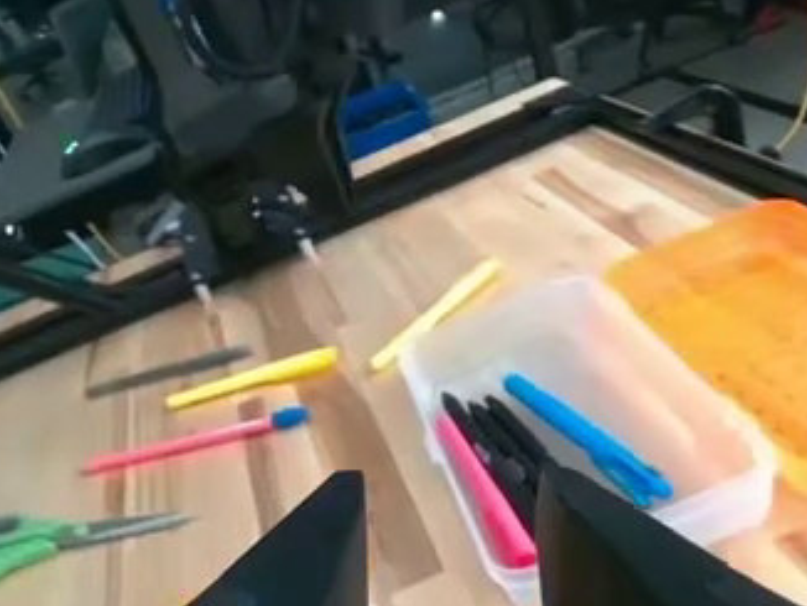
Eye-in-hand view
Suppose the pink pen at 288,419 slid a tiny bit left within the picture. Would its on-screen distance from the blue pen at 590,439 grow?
yes
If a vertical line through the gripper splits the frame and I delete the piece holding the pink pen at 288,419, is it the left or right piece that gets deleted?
left
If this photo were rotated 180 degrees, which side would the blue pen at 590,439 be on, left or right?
left
